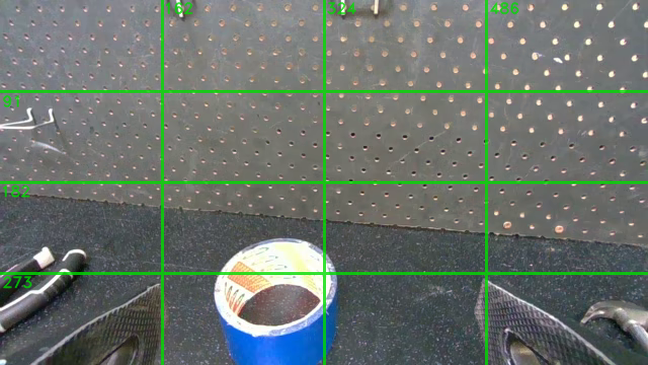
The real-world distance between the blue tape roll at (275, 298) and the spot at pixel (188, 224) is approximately 15.4 centimetres.
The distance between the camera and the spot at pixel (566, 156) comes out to 30.9 centimetres.
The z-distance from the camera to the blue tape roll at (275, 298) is 28.9 centimetres.
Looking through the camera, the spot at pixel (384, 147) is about 33.4 centimetres away.
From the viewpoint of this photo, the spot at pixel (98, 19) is 32.7 centimetres away.
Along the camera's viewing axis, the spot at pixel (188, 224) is 37.9 centimetres out.
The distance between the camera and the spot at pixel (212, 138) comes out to 36.1 centimetres.
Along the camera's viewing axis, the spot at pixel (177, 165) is 38.2 centimetres out.
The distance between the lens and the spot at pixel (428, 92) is 30.4 centimetres.
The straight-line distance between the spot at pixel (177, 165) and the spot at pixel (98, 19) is 16.2 centimetres.
